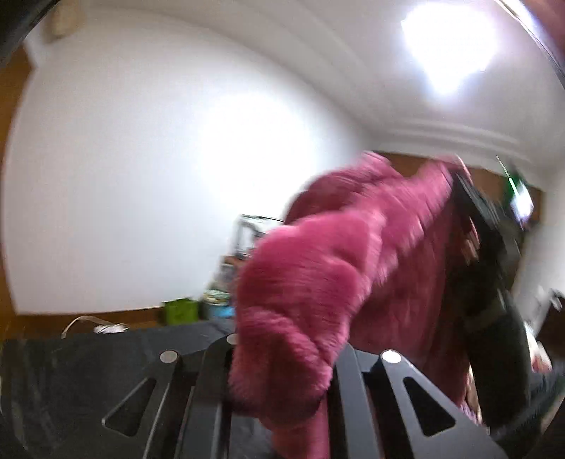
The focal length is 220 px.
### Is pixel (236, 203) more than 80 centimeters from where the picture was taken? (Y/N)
Y

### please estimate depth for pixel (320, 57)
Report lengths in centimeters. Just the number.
155.5

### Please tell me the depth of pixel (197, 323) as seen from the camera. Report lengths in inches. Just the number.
28.8

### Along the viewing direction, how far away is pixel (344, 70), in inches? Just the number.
67.1

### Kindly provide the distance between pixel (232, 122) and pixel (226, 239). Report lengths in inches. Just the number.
41.8

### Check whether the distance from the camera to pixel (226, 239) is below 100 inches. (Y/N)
Y

